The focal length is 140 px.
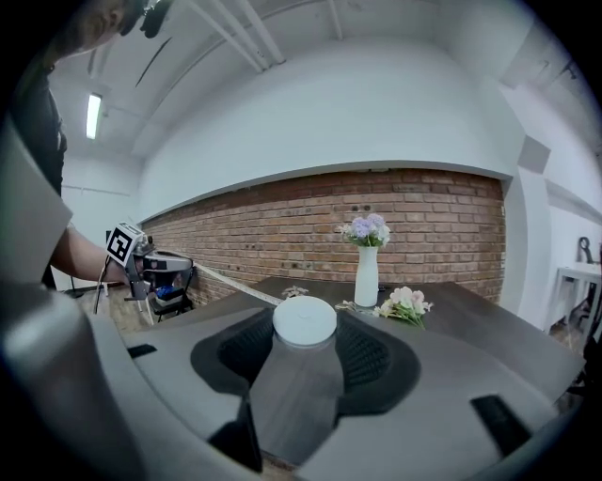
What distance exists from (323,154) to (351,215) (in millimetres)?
385

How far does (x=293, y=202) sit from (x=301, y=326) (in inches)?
35.03

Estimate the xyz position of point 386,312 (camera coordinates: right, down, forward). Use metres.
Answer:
(0.273, 0.240, 0.407)

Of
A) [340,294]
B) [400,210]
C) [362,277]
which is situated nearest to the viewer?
[362,277]

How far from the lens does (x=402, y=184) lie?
0.694 m

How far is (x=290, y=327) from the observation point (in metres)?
0.093

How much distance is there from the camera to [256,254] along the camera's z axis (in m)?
1.022

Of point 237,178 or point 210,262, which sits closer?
point 237,178

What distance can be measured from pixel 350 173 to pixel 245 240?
891 mm

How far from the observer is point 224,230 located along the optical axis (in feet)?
3.724

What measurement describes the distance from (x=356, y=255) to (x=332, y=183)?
457mm

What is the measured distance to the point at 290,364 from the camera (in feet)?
0.810

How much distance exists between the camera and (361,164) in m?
0.681

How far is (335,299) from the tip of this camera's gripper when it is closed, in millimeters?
538

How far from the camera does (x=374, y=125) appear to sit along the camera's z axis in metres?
0.613

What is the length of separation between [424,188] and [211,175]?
1.573 metres

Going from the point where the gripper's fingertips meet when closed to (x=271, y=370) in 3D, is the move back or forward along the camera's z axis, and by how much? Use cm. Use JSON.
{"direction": "forward", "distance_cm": 11.9}

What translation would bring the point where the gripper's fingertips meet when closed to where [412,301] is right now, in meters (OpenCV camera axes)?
(0.368, 0.148, 0.279)

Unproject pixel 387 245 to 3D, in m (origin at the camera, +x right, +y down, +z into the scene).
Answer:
(0.466, 0.026, 0.736)

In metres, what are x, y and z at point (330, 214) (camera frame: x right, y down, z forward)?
(0.158, -0.160, 0.841)

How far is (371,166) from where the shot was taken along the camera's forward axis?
0.689 metres

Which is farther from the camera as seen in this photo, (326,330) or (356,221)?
(356,221)

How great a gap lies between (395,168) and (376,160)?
184 millimetres

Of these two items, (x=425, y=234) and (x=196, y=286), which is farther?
(x=196, y=286)

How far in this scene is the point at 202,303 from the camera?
4.186 ft

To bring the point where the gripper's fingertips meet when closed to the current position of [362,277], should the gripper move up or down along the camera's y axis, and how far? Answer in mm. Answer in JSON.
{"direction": "down", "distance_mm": 89}

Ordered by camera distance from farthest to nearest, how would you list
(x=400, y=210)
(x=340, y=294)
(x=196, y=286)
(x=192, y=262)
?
(x=196, y=286), (x=400, y=210), (x=340, y=294), (x=192, y=262)
